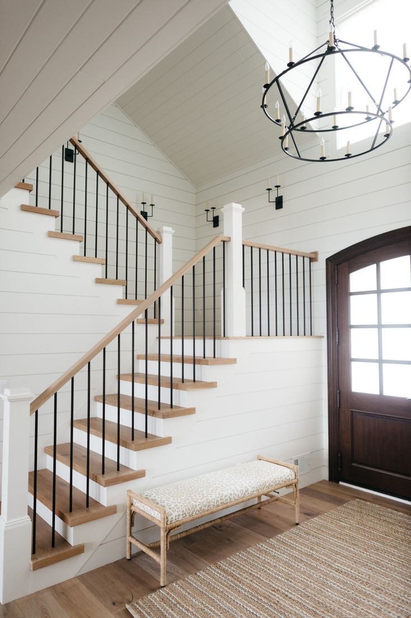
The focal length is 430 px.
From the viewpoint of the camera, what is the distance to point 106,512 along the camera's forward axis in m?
2.68

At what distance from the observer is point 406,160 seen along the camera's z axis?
12.1 ft

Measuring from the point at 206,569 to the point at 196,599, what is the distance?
0.31 m

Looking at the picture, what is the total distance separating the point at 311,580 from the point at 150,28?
111 inches

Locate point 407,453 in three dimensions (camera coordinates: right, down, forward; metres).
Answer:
(1.73, 1.24, 3.66)

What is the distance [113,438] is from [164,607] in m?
1.11

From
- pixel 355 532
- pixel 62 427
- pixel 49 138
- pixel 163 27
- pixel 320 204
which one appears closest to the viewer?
pixel 163 27

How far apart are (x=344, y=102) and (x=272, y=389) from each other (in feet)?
9.83

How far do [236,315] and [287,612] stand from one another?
2.07 m

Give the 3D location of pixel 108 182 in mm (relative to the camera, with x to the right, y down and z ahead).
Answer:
(-956, -1241, 4188)

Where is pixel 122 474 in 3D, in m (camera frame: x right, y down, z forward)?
(-0.54, 1.08, 2.78)

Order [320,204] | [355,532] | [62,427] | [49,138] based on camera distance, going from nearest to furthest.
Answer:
[49,138] < [355,532] < [62,427] < [320,204]

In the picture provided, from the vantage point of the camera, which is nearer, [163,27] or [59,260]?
[163,27]

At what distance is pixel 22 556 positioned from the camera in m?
2.36

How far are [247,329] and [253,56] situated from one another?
296 cm

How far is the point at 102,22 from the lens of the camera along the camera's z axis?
1.27 metres

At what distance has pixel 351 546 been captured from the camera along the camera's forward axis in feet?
9.53

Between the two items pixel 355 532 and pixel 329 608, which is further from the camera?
pixel 355 532

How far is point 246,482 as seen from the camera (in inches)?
118

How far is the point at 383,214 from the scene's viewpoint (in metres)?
3.85

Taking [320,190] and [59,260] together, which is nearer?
[59,260]

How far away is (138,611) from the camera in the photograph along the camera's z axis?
2209 millimetres

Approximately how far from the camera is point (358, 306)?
404 centimetres
